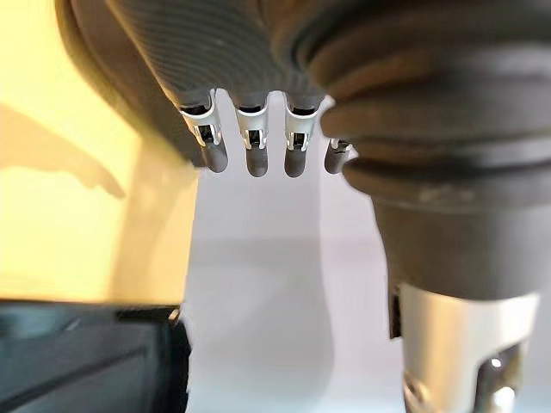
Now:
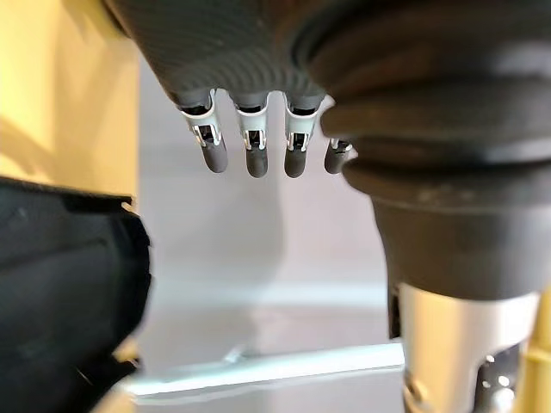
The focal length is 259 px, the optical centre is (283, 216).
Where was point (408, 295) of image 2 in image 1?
on the gripper
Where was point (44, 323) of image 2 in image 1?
out of view
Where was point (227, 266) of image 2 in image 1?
[269, 367]
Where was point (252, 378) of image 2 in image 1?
out of view
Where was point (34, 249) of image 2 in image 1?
[78, 369]
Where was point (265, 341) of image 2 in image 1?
out of view
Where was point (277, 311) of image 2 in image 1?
out of view
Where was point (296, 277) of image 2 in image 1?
[348, 385]
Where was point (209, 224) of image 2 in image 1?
[251, 316]
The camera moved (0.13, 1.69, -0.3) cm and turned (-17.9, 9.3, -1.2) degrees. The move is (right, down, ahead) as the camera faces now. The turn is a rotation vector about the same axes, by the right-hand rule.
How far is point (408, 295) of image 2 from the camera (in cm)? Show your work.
In image 1: it moves with the camera, so can't triangulate
Depth by eye ≈ 5.7 cm
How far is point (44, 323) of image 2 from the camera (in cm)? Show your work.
In image 1: out of view, so can't triangulate
Depth by eye ≈ 14.5 cm
